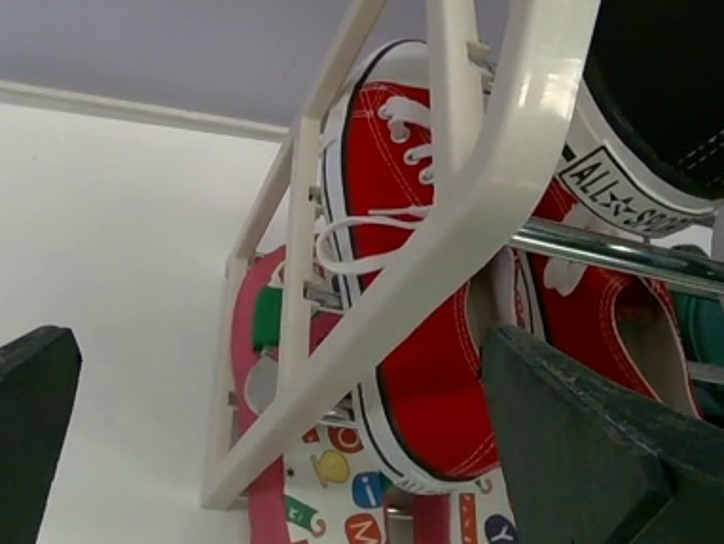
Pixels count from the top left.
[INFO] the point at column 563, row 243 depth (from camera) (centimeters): 21
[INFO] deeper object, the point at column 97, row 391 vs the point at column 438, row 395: point at column 97, row 391
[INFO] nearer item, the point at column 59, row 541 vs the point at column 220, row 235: point at column 59, row 541
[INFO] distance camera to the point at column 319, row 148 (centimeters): 40
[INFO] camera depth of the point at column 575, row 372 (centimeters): 11
